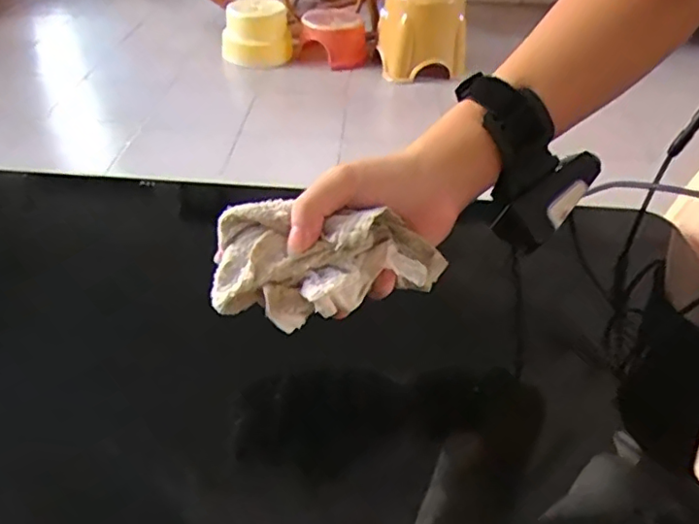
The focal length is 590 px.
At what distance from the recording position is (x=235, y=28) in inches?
82.98

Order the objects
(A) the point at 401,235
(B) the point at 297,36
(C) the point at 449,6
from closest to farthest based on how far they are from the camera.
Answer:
(A) the point at 401,235, (C) the point at 449,6, (B) the point at 297,36

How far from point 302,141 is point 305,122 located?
90 mm

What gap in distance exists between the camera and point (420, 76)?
2128mm

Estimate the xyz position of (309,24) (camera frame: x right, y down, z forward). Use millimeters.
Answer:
(-142, -828, 2066)

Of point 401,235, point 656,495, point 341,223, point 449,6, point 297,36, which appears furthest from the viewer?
point 297,36

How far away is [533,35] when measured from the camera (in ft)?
1.18

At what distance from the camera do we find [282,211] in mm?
328

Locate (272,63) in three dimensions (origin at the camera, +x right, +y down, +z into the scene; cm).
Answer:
(-28.2, -72.3, 214.8)

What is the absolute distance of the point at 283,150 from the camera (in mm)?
1771

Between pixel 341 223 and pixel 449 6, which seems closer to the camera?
pixel 341 223

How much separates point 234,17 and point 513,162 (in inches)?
79.88

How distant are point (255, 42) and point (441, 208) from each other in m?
2.00

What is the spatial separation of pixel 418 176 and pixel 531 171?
0.239ft

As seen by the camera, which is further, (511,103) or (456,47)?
(456,47)

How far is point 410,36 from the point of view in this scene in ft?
6.71

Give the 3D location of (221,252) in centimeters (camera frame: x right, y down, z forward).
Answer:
(-7.5, -0.5, 34.6)

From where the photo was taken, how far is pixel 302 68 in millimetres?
2121

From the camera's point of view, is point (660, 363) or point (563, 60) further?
point (660, 363)

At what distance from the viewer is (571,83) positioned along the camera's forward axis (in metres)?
0.35

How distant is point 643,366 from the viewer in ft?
1.97

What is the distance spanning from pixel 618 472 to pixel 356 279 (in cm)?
52.8

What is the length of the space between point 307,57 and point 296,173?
25.67 inches
